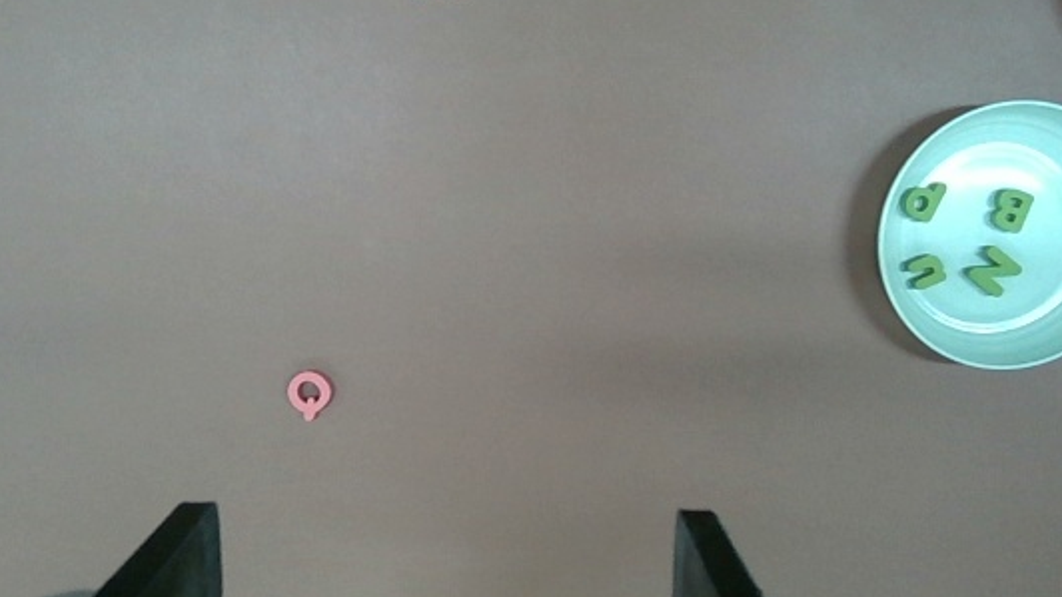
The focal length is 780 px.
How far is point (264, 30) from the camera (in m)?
0.572
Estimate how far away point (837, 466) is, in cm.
61.2
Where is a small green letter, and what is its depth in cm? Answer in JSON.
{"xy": [919, 204], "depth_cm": 57.5}
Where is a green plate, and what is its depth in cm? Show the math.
Position in the image: (1003, 236)
Edge pixels: (1004, 102), (1004, 368)
Size in pixels = 368 − 102 = 266 px
Actual size ≈ 19.8 cm
Distance = focal length × actual size ÷ size in pixels = 780 × 19.8 ÷ 266 = 58.1 cm
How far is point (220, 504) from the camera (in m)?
0.618
